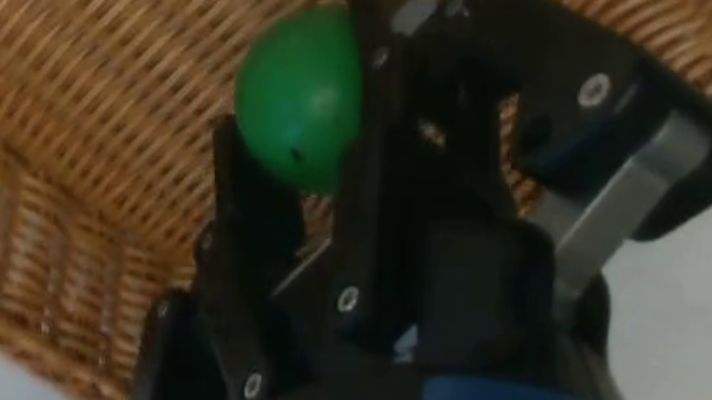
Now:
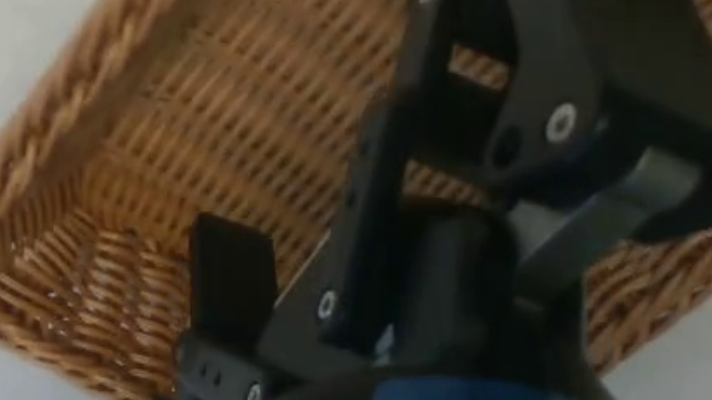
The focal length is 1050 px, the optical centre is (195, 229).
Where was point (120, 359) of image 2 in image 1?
out of view
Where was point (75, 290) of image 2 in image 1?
out of view
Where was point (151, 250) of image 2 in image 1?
out of view
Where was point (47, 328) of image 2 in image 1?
out of view
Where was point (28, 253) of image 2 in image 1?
out of view
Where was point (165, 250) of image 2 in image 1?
out of view
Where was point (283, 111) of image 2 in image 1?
out of view
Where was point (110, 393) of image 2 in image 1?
out of view
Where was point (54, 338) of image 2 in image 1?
out of view
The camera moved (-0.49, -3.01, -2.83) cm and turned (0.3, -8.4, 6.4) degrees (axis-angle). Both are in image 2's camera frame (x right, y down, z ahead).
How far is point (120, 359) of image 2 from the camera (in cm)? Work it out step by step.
Match in image 1: out of view, so can't triangulate
Depth ≈ 35.4 cm
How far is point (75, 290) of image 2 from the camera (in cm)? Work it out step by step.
Match in image 1: out of view, so can't triangulate
Depth ≈ 35.6 cm
